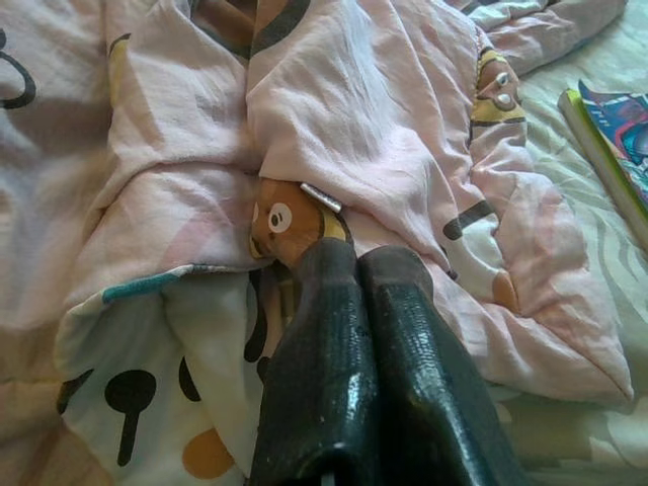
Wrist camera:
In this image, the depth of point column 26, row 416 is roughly 195 mm.
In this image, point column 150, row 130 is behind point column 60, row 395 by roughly 23 mm.
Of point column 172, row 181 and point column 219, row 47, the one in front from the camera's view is point column 172, row 181.
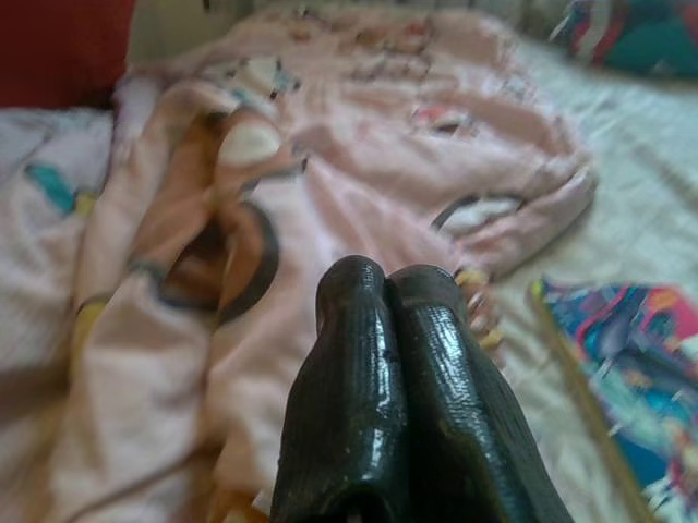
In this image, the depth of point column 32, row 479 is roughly 222 mm.
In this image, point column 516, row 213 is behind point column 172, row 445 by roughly 234 mm.
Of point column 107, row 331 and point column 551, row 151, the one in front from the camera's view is point column 107, row 331.
